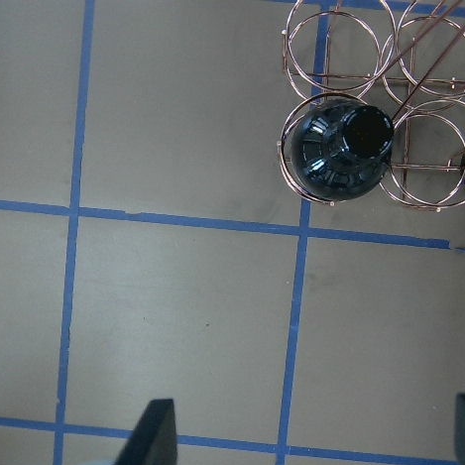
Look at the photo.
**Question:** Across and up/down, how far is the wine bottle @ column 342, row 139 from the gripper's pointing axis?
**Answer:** right by 20 millimetres, up by 101 millimetres

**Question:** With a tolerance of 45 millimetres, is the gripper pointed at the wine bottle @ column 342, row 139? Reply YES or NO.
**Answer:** NO

